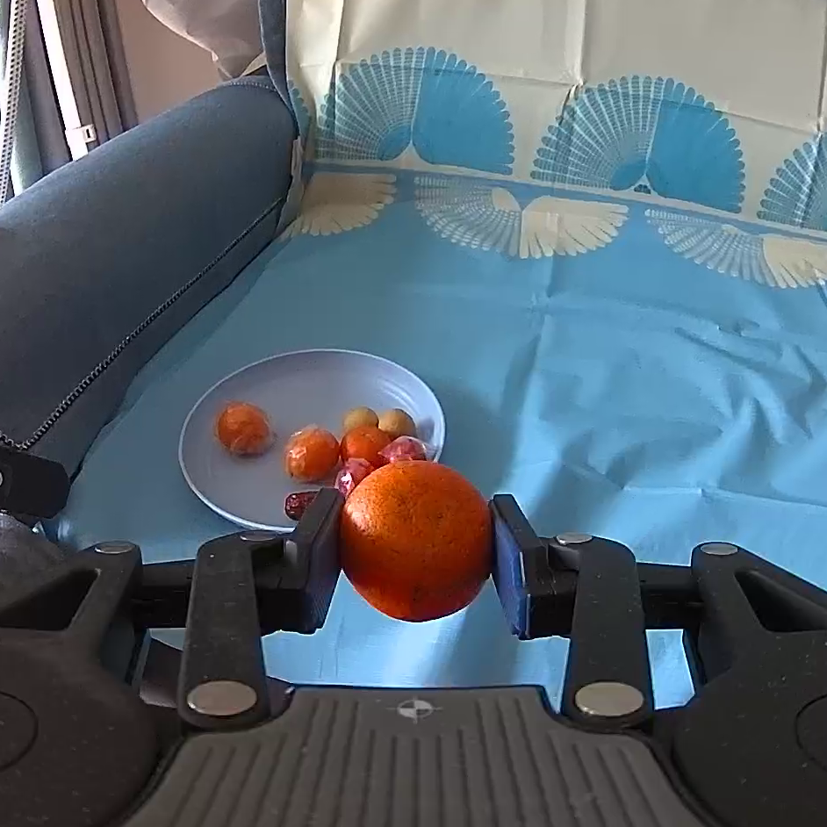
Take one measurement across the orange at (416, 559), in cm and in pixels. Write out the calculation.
Actual size ≈ 3.2 cm
Edge pixels: (416, 460), (416, 621)
Size in the image = 621 - 460 = 161 px
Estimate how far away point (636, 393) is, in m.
0.528
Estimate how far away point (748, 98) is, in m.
0.691
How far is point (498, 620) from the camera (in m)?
0.360
